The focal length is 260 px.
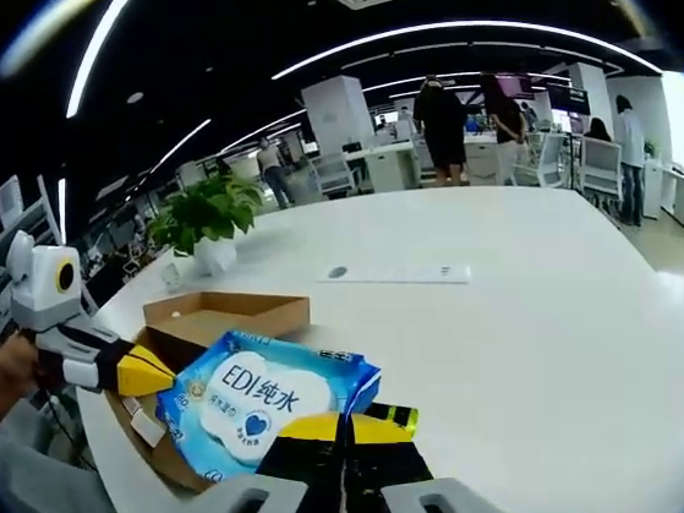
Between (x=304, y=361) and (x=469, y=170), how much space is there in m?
2.995

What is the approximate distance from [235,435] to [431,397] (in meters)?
0.198

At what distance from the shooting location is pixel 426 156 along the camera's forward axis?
2806mm

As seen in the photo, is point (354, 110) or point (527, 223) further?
point (354, 110)

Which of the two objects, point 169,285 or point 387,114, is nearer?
point 169,285

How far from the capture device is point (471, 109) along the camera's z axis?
4.501 meters

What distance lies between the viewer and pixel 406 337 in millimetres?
318

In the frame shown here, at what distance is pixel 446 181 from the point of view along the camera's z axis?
259.4cm

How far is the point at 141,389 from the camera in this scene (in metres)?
0.132

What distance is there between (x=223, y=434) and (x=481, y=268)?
1.418 ft

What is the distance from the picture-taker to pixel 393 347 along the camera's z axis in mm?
310

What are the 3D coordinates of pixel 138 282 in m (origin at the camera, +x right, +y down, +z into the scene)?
(-1.163, 0.102, 1.147)

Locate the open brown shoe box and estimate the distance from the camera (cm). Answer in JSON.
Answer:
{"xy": [229, 311], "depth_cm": 46.9}

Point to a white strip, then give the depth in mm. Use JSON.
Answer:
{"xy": [400, 273], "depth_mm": 461}

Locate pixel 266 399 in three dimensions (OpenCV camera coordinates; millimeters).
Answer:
(-48, 88, 138)

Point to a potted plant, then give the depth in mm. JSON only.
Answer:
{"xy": [206, 216], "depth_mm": 657}

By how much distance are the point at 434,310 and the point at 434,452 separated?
8.12 inches

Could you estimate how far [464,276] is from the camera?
0.398 m

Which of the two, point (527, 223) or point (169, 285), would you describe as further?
point (169, 285)

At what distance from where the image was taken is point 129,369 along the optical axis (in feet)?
0.421
